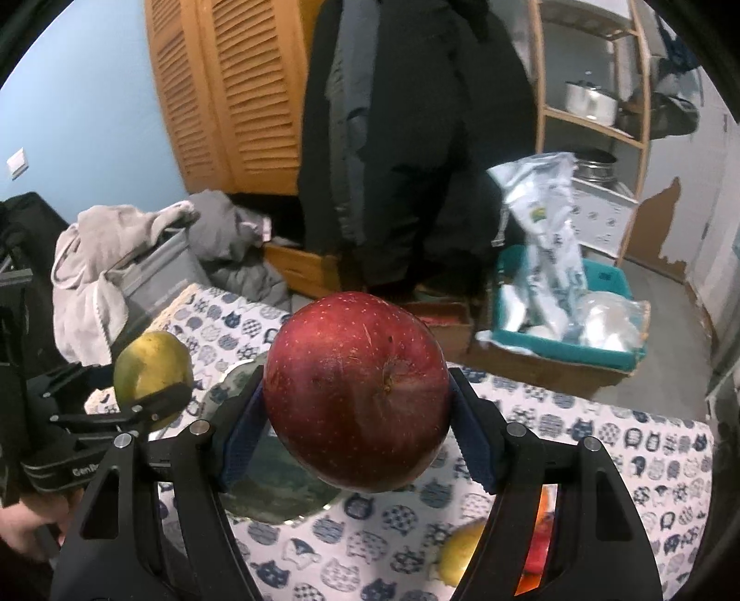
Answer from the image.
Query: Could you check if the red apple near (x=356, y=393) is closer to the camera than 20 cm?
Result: yes
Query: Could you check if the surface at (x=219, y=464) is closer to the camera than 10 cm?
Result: yes
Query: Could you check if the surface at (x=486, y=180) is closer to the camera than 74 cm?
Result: yes
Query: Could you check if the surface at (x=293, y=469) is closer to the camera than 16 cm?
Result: no
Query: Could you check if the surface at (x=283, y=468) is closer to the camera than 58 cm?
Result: yes
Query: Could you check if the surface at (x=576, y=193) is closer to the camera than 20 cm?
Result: no
